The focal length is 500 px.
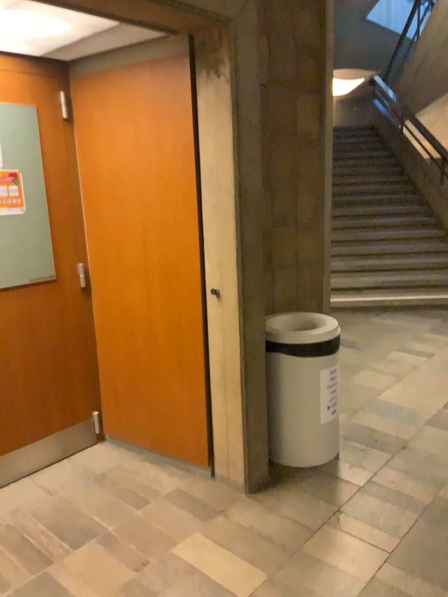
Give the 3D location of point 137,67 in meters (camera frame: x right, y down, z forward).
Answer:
(-0.40, -1.04, 2.32)

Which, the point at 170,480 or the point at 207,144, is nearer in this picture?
the point at 207,144

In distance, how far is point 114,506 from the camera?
2361mm

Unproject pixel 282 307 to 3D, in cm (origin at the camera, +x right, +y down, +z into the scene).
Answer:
(37, 10, 313)

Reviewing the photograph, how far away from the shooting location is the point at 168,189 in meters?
2.36

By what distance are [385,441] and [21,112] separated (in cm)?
259

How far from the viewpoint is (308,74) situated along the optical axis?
9.69ft

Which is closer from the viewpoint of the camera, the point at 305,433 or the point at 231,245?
the point at 231,245

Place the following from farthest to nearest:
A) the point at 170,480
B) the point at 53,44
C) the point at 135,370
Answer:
1. the point at 135,370
2. the point at 170,480
3. the point at 53,44

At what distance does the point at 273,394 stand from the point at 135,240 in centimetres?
105

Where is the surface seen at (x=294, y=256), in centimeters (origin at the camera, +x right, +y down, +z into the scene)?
(44, -22, 311)

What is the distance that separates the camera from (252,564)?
197cm

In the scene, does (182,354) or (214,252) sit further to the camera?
(182,354)

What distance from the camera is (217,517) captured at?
88.5 inches

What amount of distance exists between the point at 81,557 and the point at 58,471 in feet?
2.30

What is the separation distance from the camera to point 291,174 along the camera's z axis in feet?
9.75

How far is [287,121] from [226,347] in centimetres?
139

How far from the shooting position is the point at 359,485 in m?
2.45

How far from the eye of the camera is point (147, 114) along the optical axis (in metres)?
2.34

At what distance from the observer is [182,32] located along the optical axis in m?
2.06

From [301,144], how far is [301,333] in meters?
1.19

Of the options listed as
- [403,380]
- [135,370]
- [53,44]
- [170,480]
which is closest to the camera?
[53,44]

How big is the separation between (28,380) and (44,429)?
312 mm
